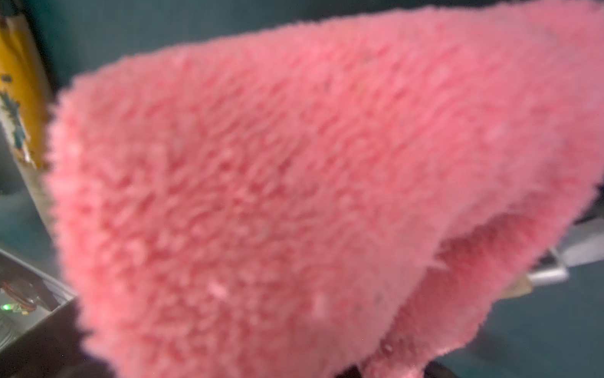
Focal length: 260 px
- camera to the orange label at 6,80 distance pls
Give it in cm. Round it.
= 11
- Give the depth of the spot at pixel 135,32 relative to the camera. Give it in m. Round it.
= 0.10
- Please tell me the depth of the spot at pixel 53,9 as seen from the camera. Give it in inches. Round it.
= 4
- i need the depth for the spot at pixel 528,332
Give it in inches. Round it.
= 4
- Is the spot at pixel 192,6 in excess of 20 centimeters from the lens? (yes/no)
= No
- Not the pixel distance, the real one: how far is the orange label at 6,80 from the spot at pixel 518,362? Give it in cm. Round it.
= 26
